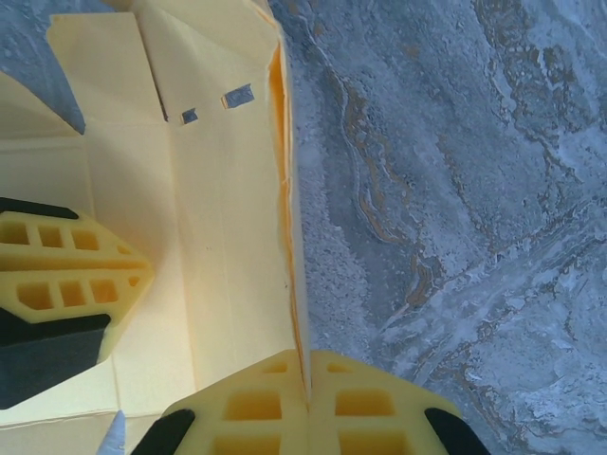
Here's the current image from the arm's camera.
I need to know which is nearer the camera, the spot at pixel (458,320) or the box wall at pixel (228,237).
box wall at pixel (228,237)
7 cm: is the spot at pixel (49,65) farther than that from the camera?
yes
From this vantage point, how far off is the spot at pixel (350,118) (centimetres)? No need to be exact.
19
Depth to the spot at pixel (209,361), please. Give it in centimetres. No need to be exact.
18
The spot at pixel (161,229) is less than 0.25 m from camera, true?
yes
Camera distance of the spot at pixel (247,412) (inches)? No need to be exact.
3
